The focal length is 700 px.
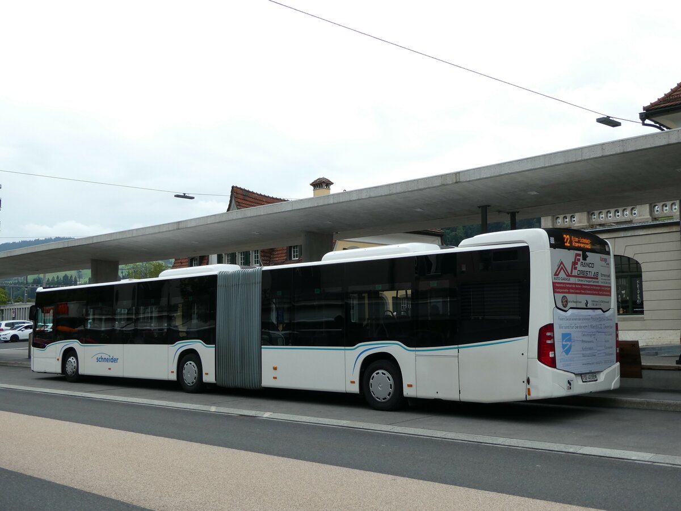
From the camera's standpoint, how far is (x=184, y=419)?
1237cm

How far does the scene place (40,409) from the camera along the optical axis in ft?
47.1

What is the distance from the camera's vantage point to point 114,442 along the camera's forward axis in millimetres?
9703

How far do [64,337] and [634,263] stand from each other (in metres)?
21.9

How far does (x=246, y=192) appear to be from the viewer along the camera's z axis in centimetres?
4941

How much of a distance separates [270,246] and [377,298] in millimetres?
16334

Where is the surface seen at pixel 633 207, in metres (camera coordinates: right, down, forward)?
(11.60, -1.90, 27.84)

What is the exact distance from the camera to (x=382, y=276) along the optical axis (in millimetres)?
13516

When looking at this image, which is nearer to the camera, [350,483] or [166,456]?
[350,483]

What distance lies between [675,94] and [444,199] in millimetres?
11266

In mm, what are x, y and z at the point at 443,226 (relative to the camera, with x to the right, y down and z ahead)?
(3465, -964, 23672)

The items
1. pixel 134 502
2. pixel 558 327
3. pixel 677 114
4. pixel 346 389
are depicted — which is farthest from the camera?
pixel 677 114

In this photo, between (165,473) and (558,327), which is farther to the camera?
(558,327)

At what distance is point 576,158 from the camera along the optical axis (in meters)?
14.1

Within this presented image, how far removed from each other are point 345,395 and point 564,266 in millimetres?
7084

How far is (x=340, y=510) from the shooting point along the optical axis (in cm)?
602

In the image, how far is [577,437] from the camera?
32.7ft

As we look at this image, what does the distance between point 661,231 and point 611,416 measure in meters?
17.2

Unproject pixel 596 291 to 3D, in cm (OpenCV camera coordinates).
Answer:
(448, 63, 1231)

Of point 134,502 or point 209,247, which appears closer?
point 134,502

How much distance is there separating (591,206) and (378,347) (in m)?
9.86

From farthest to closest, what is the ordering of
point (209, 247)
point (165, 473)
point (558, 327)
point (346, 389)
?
1. point (209, 247)
2. point (346, 389)
3. point (558, 327)
4. point (165, 473)

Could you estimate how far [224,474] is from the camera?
7.52 metres
